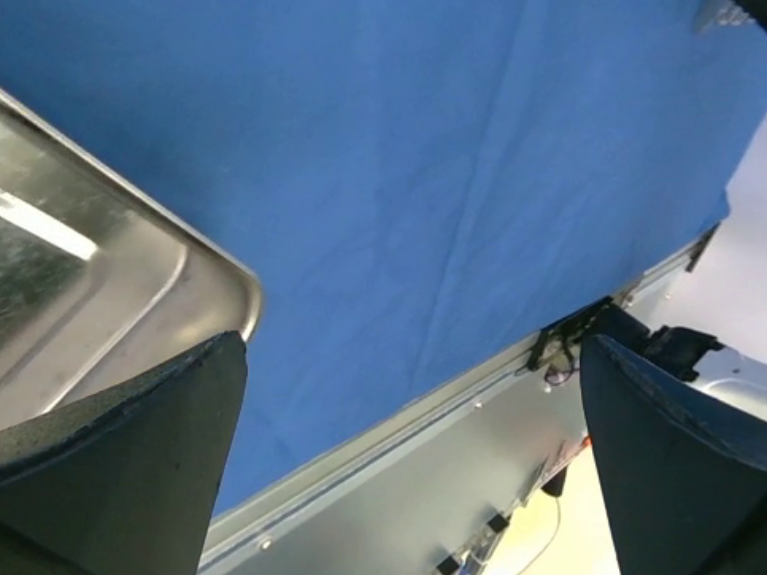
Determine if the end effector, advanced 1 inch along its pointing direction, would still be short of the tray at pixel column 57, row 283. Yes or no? yes
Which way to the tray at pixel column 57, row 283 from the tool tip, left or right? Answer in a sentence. The tray at pixel column 57, row 283 lies to the gripper's left.
